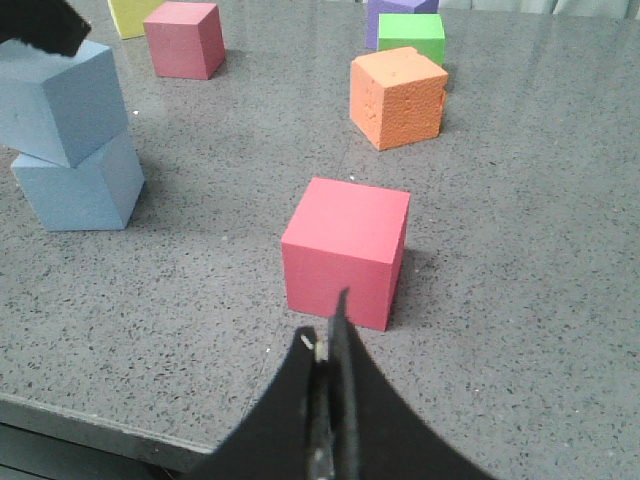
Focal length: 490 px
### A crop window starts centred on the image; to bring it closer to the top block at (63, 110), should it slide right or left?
left

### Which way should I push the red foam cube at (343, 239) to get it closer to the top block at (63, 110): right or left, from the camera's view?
left

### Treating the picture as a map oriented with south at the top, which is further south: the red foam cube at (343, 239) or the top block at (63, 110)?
the top block

